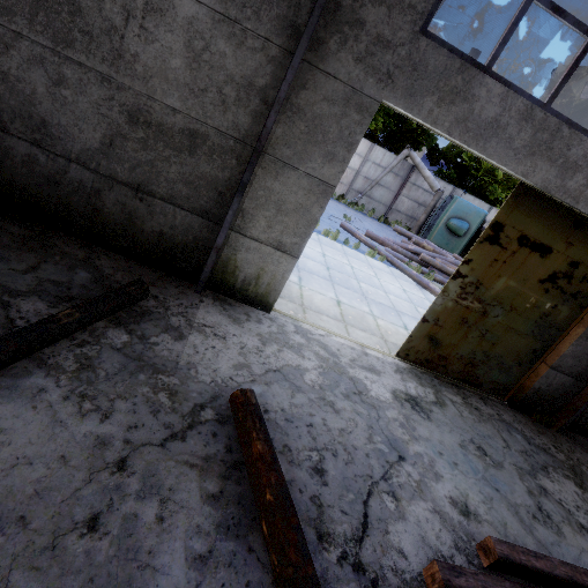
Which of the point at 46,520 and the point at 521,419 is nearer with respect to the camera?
the point at 46,520

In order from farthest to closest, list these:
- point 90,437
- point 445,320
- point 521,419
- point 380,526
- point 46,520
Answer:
point 521,419
point 445,320
point 380,526
point 90,437
point 46,520

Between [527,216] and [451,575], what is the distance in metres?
5.35

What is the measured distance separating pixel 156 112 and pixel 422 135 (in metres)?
25.2

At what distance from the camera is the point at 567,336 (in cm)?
745

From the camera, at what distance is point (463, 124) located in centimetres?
531

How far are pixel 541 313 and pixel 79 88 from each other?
867cm

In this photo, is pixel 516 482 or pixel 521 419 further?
pixel 521 419

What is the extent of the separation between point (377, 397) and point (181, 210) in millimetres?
4304

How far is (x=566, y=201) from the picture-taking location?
595 centimetres

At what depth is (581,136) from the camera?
5.47 metres

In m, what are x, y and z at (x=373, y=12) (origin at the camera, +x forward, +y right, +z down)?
(4.60, 1.04, -3.69)

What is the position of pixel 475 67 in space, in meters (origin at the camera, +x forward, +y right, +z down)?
(5.02, 2.54, -3.19)

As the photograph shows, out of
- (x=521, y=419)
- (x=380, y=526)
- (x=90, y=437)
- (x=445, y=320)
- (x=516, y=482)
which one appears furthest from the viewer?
(x=521, y=419)

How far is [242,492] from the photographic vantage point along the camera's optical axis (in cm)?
365

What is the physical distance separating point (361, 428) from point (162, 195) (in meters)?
4.50

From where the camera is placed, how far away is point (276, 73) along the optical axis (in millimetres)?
4889

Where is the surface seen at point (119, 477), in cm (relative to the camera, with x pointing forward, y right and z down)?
(324, -149, 155)

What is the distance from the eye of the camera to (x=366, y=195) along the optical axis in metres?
22.6

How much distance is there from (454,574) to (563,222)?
563cm

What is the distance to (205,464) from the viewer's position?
3.71m

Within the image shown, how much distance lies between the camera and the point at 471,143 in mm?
5450
